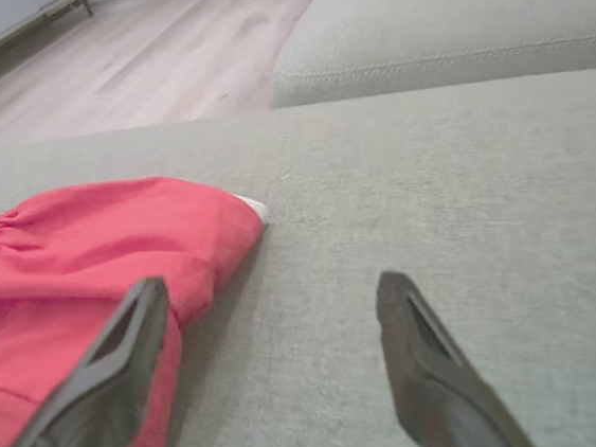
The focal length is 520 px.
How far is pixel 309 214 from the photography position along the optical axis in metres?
0.27

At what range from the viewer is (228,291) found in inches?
9.37

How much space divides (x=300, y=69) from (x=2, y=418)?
0.49 m

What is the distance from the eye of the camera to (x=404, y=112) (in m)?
0.35

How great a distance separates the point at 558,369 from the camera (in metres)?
0.17

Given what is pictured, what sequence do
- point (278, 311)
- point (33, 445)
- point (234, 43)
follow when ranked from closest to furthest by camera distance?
point (33, 445) → point (278, 311) → point (234, 43)

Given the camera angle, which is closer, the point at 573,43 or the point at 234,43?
the point at 573,43

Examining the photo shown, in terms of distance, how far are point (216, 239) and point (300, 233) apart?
0.171 feet

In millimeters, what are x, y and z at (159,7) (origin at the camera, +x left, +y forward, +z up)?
(695, 2618, 1076)

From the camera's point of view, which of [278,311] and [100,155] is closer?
[278,311]

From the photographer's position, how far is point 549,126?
0.967 ft

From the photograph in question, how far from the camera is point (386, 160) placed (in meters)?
0.30

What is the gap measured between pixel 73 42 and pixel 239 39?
3.662ft

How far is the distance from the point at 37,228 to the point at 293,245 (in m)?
0.12

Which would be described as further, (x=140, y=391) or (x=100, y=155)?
(x=100, y=155)

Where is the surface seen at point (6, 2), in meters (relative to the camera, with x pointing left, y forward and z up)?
(1.323, 2.322, 1.006)

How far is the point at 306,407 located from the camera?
0.18 meters

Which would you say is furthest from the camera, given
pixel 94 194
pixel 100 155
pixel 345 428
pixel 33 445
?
pixel 100 155

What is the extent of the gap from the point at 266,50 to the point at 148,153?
55.15 inches

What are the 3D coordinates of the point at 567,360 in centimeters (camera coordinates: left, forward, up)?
(-9.0, 17.7, -4.6)

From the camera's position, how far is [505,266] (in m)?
0.21

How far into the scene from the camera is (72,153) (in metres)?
0.44

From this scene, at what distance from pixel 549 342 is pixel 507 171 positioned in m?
0.11
